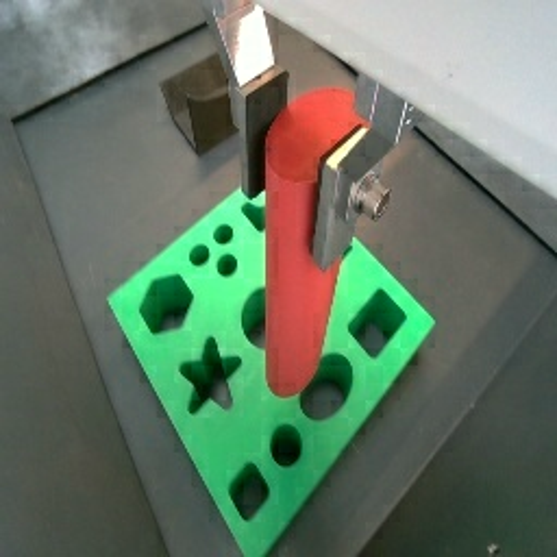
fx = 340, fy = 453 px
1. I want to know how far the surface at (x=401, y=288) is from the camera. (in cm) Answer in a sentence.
The camera sees the surface at (x=401, y=288) at a depth of 34.0 centimeters.
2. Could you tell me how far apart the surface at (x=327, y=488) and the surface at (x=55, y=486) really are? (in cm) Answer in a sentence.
The real-world distance between the surface at (x=327, y=488) and the surface at (x=55, y=486) is approximately 22.5 centimeters.
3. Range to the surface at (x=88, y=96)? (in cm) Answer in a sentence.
The surface at (x=88, y=96) has a depth from the camera of 55.7 centimeters.
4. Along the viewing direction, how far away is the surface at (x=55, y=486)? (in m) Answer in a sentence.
Along the camera's viewing axis, the surface at (x=55, y=486) is 0.262 meters out.
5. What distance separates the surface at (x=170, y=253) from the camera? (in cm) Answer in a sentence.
Looking through the camera, the surface at (x=170, y=253) is about 36.2 centimeters away.
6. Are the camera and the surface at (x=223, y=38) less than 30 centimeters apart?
Yes.
